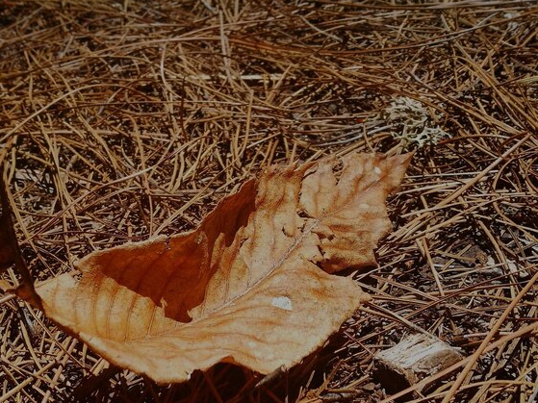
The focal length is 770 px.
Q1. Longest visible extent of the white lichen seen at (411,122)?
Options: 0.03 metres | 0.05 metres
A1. 0.03 metres

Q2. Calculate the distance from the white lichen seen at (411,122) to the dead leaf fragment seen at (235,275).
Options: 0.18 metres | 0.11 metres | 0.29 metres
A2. 0.11 metres

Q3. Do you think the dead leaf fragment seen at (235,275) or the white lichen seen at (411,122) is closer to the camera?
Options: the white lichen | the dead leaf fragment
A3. the dead leaf fragment

